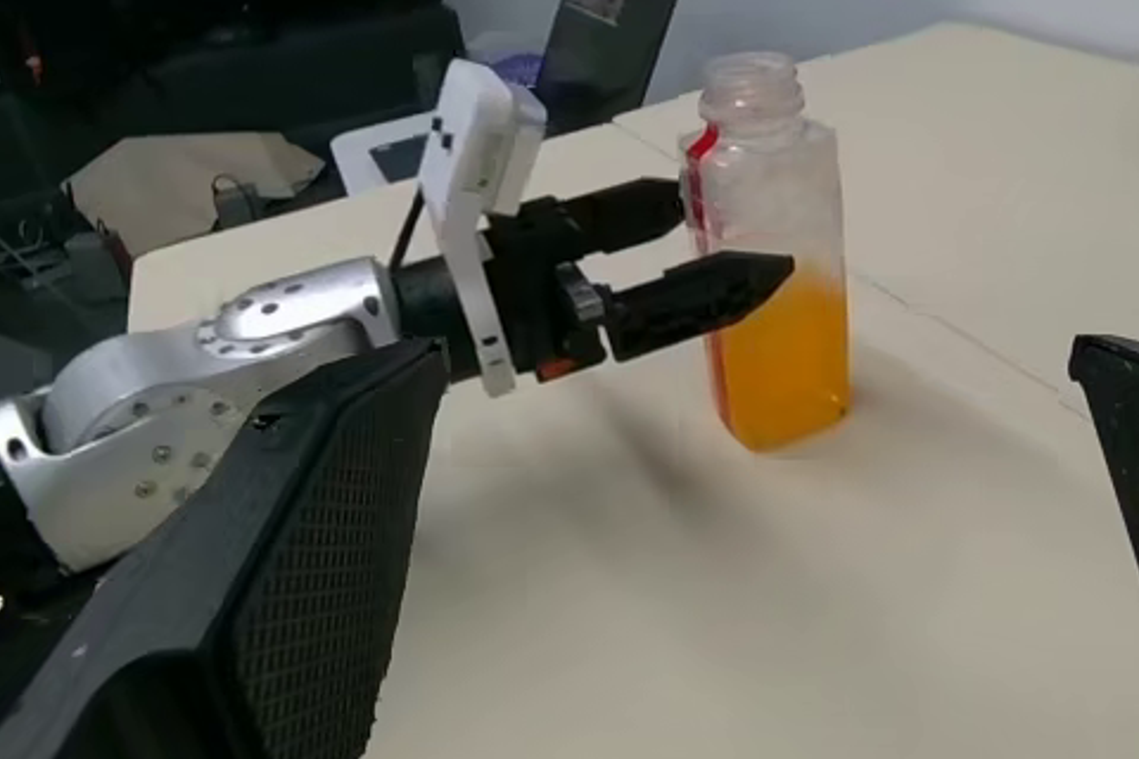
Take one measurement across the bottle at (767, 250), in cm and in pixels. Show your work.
Physical size: about 16.1 cm
Edges: (749, 56), (786, 445)
Size in pixels = sqrt((786 - 749)^2 + (445 - 56)^2) = 391 px
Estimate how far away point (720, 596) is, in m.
0.332
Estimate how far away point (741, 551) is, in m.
0.348
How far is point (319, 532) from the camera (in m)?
0.069
